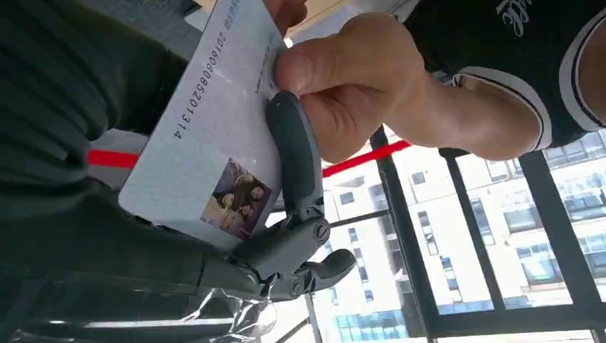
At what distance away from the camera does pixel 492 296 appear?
3.002m

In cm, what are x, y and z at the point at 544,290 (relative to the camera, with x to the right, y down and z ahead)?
(218.7, 105.8, 277.2)

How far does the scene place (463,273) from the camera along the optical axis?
317.4 centimetres

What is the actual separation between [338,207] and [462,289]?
163.9cm

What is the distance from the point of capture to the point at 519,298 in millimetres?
2864

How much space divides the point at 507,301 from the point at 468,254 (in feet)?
1.698

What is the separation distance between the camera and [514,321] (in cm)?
282.2

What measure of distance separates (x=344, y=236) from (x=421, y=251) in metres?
0.951

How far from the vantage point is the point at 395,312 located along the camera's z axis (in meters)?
3.578

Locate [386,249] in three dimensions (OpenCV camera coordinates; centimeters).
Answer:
(100.0, 91.1, 370.6)

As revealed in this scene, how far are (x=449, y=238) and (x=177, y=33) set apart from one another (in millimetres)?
3126

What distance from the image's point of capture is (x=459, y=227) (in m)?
3.256

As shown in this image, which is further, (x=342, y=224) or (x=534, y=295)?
(x=342, y=224)

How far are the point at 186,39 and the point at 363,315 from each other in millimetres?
3475

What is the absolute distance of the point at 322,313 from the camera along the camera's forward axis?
3931 mm

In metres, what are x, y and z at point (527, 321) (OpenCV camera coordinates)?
(2.024, 1.336, 2.771)

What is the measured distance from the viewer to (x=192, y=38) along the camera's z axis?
1722 mm

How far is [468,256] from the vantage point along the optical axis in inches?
124.93

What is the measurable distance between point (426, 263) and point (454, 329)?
2.218 feet
